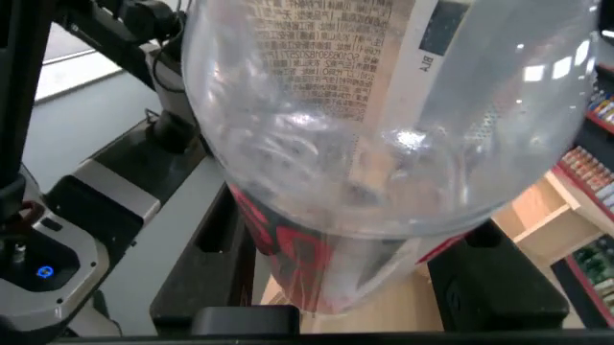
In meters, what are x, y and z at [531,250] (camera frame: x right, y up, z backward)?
(0.575, -0.201, -0.795)

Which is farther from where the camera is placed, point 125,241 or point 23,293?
point 125,241

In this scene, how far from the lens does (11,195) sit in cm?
34.4

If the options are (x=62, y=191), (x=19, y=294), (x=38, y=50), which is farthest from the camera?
(x=62, y=191)

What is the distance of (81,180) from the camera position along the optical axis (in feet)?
1.662

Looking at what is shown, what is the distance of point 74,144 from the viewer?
1.373 meters

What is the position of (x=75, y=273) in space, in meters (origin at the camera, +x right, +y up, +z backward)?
(-0.323, -0.142, -0.432)

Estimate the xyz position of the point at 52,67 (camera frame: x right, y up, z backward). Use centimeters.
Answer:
(-134.5, 55.5, -163.7)

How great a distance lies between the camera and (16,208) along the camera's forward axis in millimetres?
364

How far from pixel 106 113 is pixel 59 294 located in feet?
4.804

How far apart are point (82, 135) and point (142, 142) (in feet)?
3.544

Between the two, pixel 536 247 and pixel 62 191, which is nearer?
pixel 62 191

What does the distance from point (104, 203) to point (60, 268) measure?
0.115 m

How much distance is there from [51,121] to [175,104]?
124.3 cm

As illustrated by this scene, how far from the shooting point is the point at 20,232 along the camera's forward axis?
0.416 m

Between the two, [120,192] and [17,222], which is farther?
[120,192]

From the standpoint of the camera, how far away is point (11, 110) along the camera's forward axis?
10.60 inches

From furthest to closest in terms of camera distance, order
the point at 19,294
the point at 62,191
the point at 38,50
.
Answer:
the point at 62,191, the point at 19,294, the point at 38,50

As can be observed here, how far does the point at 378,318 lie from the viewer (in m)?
0.758

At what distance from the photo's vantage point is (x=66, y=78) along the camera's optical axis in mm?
1627

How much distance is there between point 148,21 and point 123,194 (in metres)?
0.293

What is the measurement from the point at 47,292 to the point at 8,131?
0.777ft

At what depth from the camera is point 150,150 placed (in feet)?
2.025
